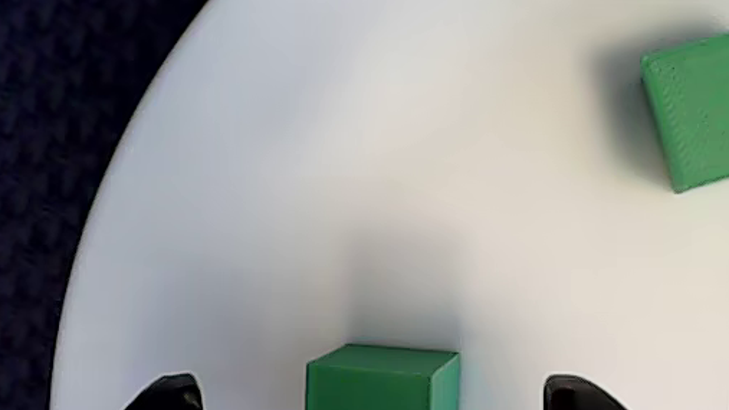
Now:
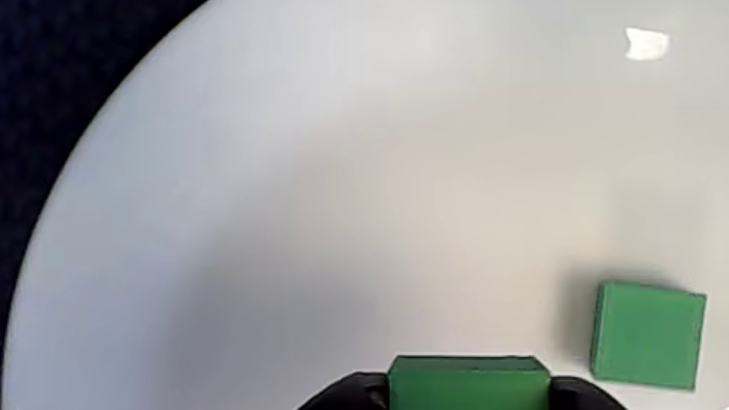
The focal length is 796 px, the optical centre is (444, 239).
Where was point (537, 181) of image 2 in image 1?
out of view
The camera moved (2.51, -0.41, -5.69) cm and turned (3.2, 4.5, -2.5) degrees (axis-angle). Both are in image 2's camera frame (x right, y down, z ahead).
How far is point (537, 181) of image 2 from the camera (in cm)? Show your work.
Same point in image 1: out of view, so can't triangulate
Depth ≈ 18.5 cm
